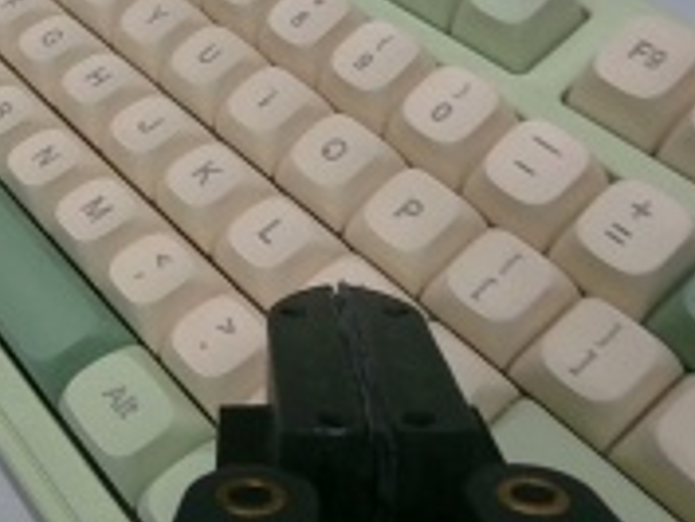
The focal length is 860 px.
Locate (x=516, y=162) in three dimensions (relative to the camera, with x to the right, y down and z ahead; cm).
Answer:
(2.7, -1.6, 14.3)

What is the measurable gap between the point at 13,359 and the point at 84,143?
47mm

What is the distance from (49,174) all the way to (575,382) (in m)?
0.10

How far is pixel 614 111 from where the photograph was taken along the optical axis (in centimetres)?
15.0

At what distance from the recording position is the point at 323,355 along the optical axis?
0.09m

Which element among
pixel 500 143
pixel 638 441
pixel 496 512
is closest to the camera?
pixel 496 512

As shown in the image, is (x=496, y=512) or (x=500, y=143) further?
(x=500, y=143)

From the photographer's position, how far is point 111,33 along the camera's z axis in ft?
0.61

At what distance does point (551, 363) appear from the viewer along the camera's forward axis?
0.13 m

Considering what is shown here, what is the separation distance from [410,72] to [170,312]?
6.1 cm

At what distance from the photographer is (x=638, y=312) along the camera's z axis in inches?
5.19

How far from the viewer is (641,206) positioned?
0.443 feet

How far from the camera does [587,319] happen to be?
129 millimetres

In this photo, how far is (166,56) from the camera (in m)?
0.18

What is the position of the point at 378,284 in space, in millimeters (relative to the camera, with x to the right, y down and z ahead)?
(5, 4, 140)

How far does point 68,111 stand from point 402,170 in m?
0.07

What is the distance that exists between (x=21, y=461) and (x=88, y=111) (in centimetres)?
7.2

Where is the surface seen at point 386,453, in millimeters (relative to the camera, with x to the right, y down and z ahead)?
(3, 16, 72)

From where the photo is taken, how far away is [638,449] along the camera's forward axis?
0.391 ft

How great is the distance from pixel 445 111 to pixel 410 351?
74mm

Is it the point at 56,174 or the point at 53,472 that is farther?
the point at 56,174

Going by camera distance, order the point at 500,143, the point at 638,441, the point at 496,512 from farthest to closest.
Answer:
the point at 500,143 > the point at 638,441 > the point at 496,512

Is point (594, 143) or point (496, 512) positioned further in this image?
point (594, 143)
